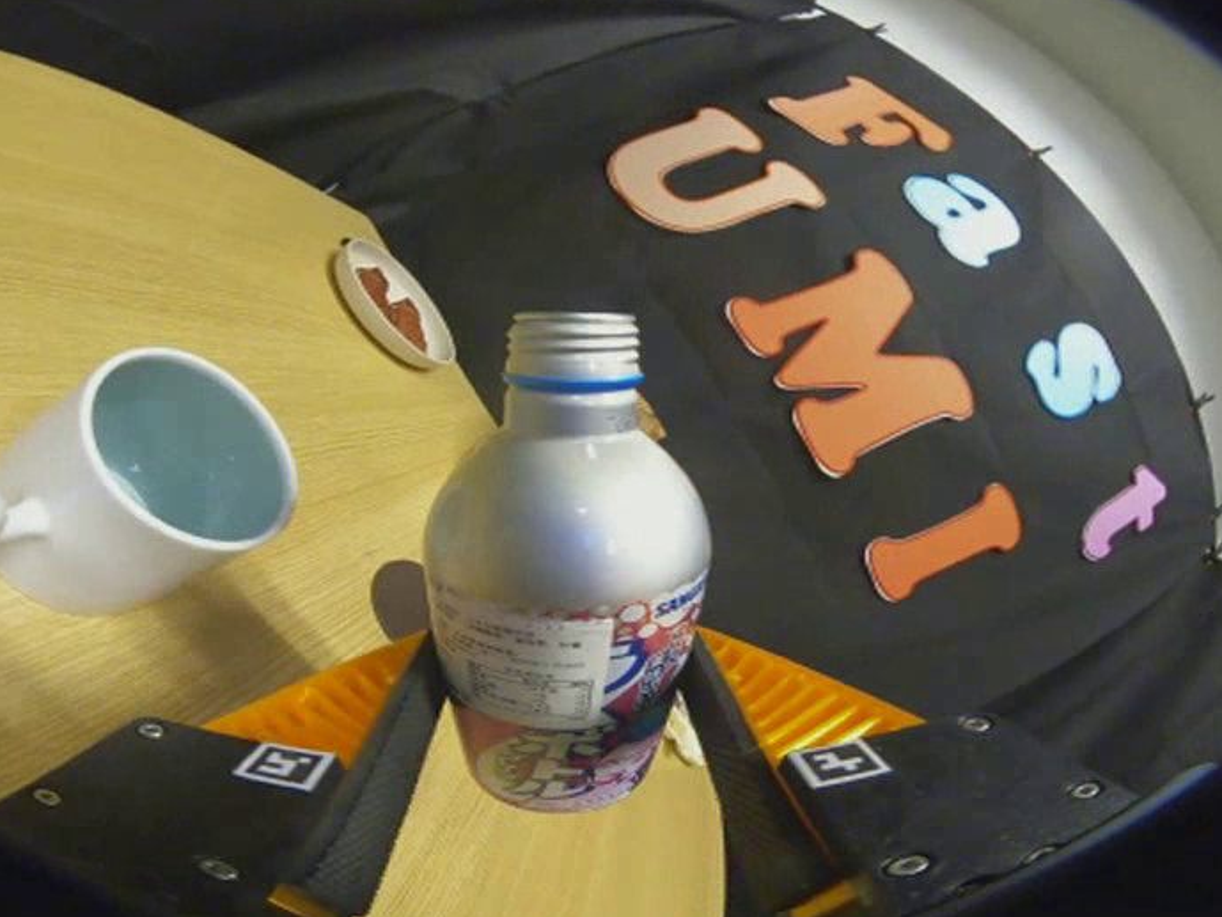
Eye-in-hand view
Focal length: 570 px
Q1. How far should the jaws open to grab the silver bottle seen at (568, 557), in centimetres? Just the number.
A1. 6.2

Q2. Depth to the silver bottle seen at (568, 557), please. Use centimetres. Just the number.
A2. 10.6

